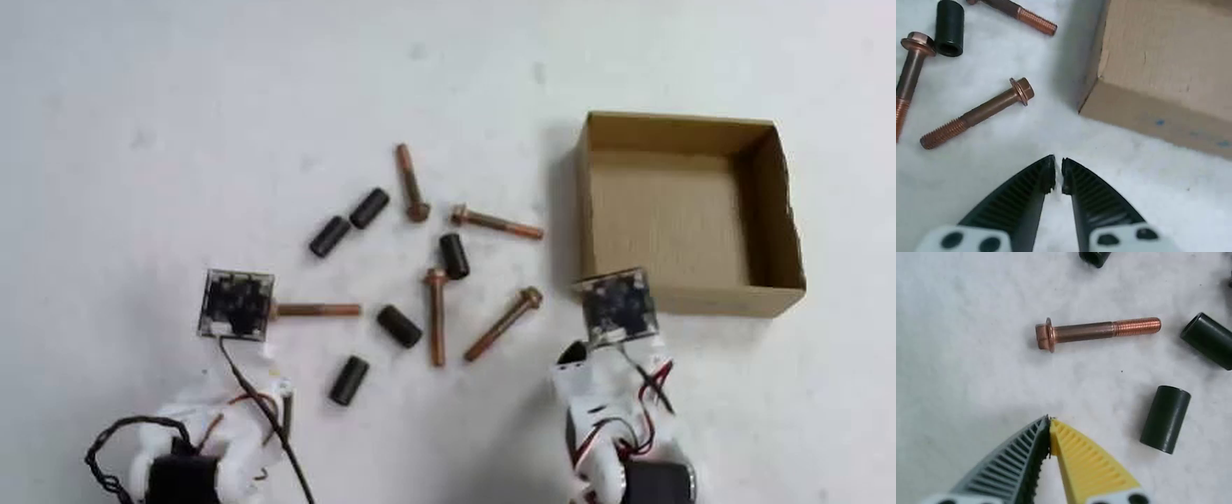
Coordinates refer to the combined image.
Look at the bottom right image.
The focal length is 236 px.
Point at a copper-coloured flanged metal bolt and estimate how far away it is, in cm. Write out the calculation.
Pixel: (1098, 331)
Edges: (1036, 335), (1140, 334)
Size in pixels = sqrt((1140 - 1036)^2 + (335 - 334)^2) = 104 px
Real size ≈ 6.1 cm
Distance = focal length * real size / size in pixels = 236 * 6.1 / 104 = 13.8 cm
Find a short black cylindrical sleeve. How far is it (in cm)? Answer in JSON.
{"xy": [1166, 418], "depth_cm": 12.5}
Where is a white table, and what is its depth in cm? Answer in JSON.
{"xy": [960, 357], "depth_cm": 15.0}
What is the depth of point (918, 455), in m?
0.139
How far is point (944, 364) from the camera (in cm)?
14.9
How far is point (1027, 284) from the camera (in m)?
0.156
